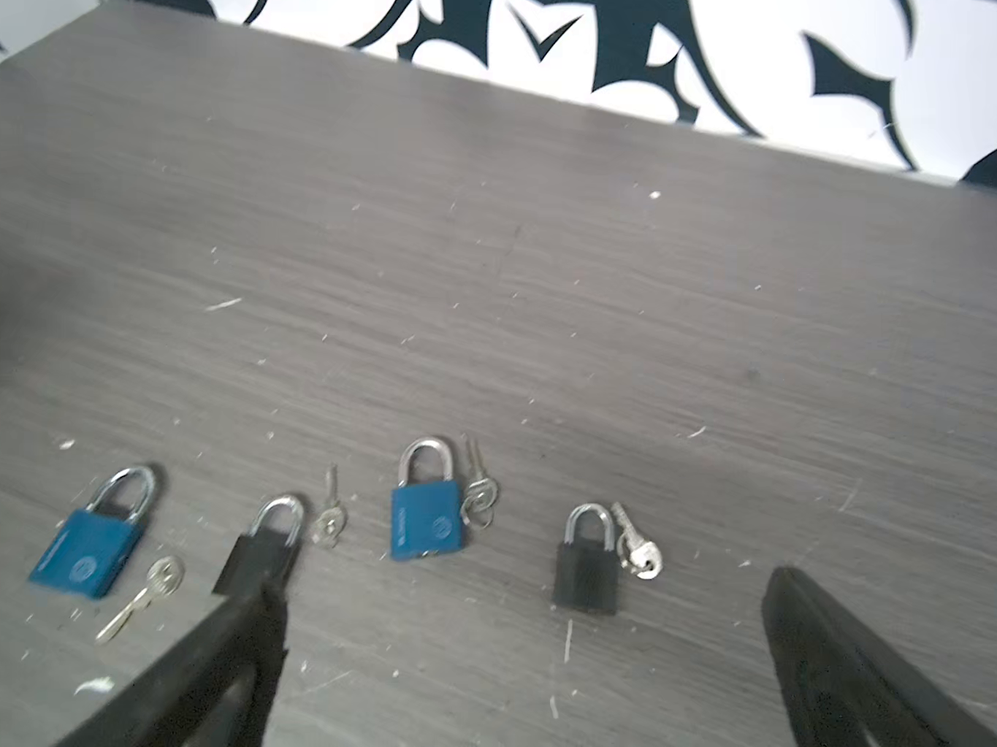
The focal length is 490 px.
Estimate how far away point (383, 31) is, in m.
0.593
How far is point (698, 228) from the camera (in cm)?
41.8
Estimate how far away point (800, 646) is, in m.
0.083
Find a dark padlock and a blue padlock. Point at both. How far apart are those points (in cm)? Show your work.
Dark padlock: pixel (588, 566), depth ~ 25.9 cm
Blue padlock: pixel (87, 553), depth ~ 25.6 cm
Difference in the image plane ~ 26.2 cm
Depth difference = 25.9 - 25.6 = 0.3 cm
Distance = sqrt(difference in the image plane**2 + depth difference**2) = sqrt(26.2**2 + 0.3**2) = 26.2 cm
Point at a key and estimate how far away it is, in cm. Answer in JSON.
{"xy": [164, 575], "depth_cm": 26.3}
